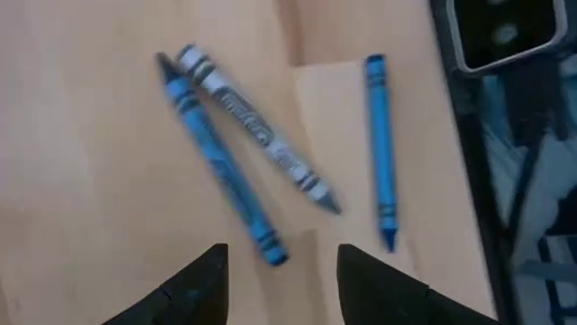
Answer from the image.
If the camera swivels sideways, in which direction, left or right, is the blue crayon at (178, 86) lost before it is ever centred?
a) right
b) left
a) right
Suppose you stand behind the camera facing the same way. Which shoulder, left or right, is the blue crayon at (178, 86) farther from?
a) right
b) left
a) right
